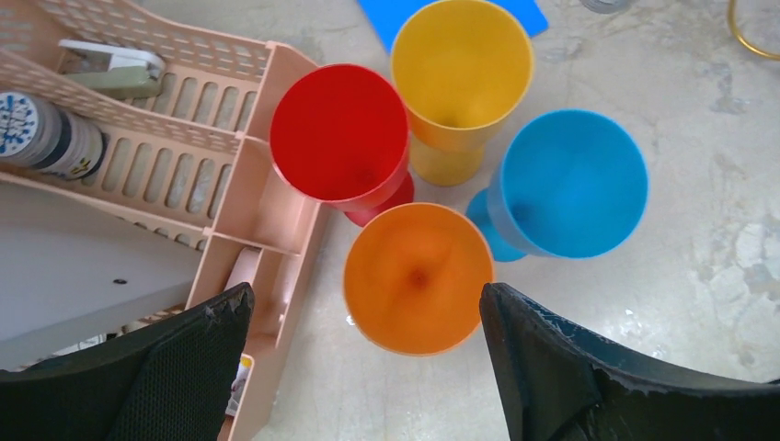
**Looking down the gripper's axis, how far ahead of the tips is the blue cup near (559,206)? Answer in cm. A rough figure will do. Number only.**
13

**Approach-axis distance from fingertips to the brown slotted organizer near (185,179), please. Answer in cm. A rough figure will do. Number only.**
22

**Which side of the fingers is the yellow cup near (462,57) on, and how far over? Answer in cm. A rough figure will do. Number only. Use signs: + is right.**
+6

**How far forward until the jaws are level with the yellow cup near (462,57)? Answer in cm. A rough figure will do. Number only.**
20

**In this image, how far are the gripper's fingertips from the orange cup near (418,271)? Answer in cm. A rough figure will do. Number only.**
18

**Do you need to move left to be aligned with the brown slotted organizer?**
Yes.

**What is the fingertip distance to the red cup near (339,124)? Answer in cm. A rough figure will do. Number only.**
17

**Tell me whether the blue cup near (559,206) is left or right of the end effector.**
right

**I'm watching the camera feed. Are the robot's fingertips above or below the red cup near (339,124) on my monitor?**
Below.

